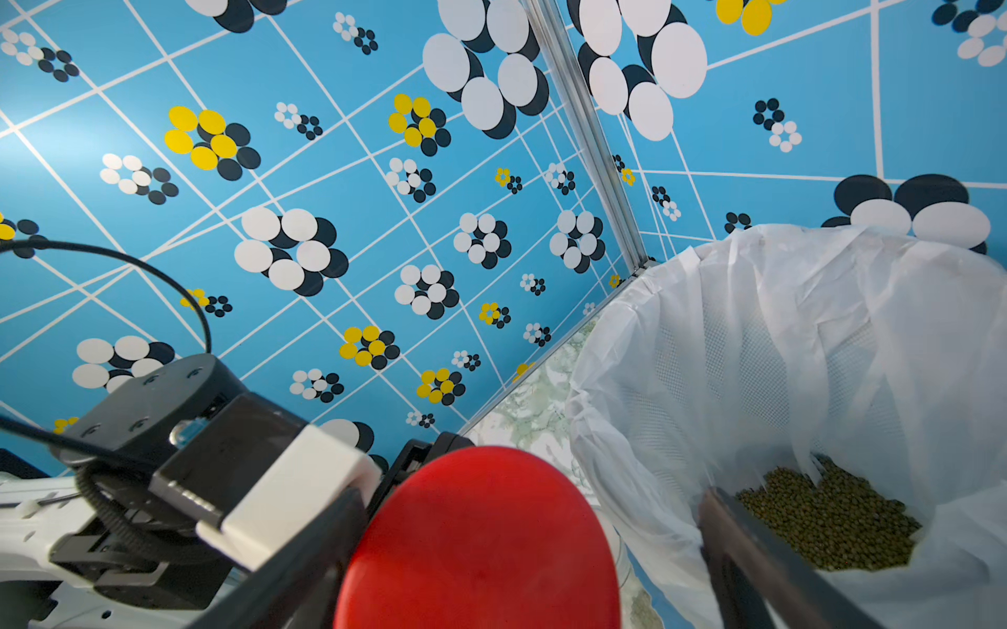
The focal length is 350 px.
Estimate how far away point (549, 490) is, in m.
0.091
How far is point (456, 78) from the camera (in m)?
0.583
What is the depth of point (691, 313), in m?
0.311
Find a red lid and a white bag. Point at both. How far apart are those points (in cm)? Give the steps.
Red lid: pixel (484, 549), depth ~ 8.4 cm
White bag: pixel (799, 342), depth ~ 29.5 cm
Offset in the image plane ~ 24.2 cm
Depth offset = 29.5 - 8.4 = 21.1 cm
Straight-line distance = sqrt(offset in the image plane**2 + depth offset**2) = sqrt(24.2**2 + 21.1**2) = 32.1 cm
